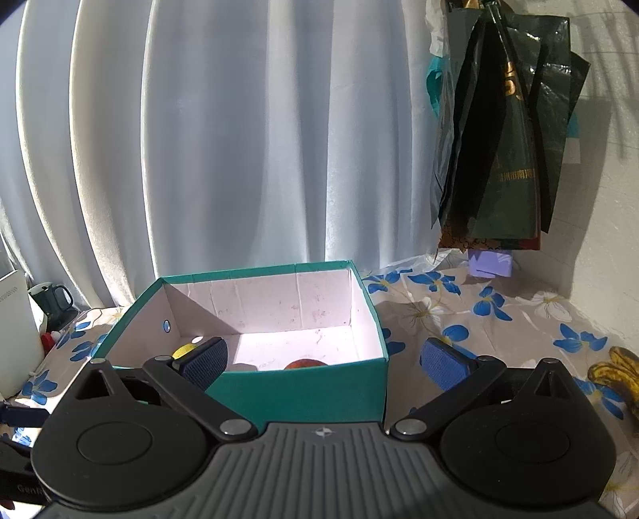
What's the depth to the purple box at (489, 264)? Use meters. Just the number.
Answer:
0.415
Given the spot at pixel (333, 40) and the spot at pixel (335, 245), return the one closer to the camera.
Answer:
spot at pixel (333, 40)
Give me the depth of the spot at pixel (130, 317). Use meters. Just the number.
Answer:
0.308
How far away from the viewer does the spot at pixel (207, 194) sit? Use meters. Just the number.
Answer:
0.491
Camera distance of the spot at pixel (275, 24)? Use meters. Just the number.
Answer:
0.386
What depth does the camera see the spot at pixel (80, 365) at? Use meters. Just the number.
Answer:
0.355
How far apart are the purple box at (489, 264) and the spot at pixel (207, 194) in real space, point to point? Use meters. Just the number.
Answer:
0.487
